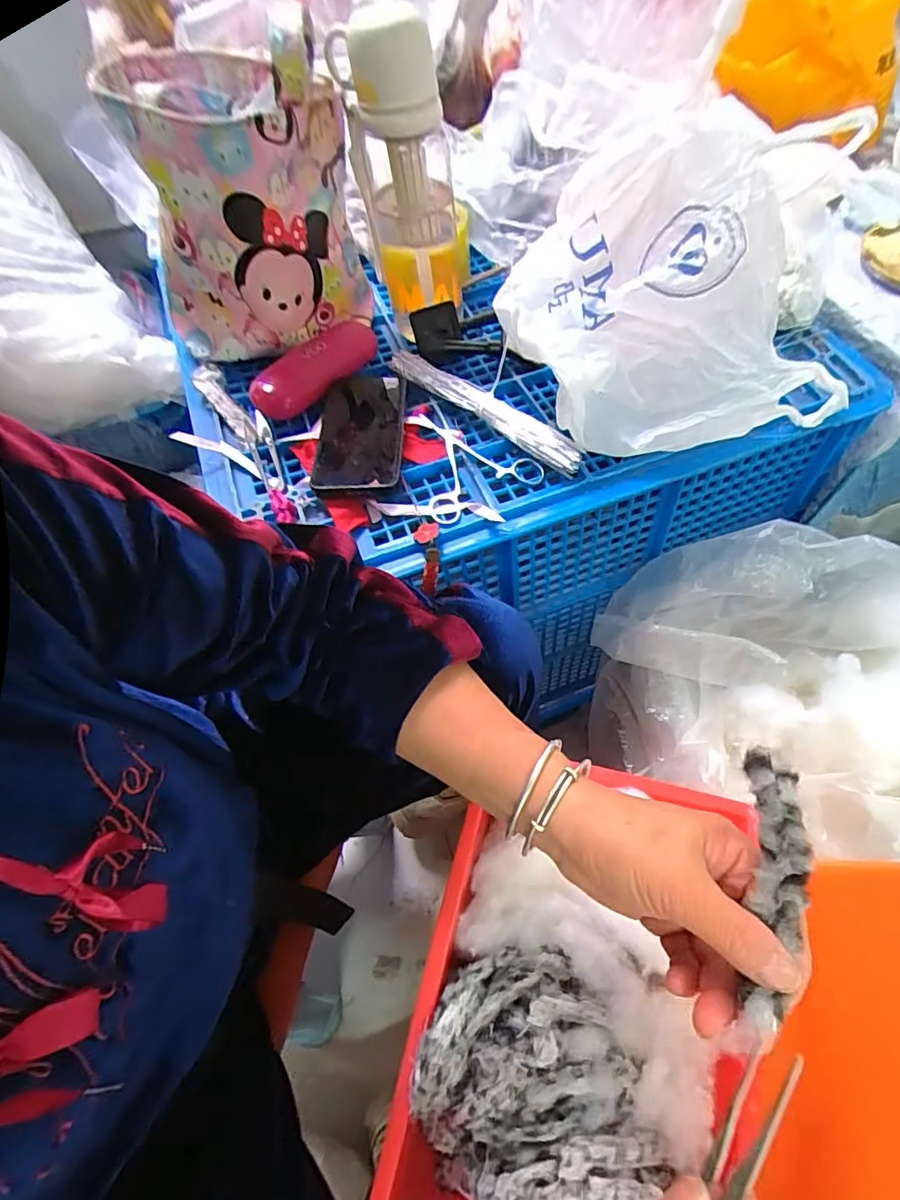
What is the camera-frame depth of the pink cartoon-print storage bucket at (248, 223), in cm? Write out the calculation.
Edge pixels: (171, 47), (278, 356)
Real span parallel to the image plane ~ 30.0 cm
Span in pixels = sqrt((278 - 171)**2 + (356 - 47)**2) = 327 px
Focal length ~ 520 px
Distance = focal length * real span / span in pixels = 520 * 30.0 / 327 = 47.7 cm
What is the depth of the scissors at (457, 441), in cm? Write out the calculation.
Edge pixels: (411, 416), (503, 522)
Real span parallel to the image plane ~ 13.5 cm
Span in pixels = sqrt((503 - 411)**2 + (522 - 416)**2) = 140 px
Distance = focal length * real span / span in pixels = 520 * 13.5 / 140 = 50.1 cm
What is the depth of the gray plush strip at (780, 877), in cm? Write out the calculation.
Edge pixels: (770, 752), (766, 1046)
Real span parallel to the image plane ~ 13.4 cm
Span in pixels = sqrt((770 - 766)**2 + (1046 - 752)**2) = 294 px
Distance = focal length * real span / span in pixels = 520 * 13.4 / 294 = 23.7 cm
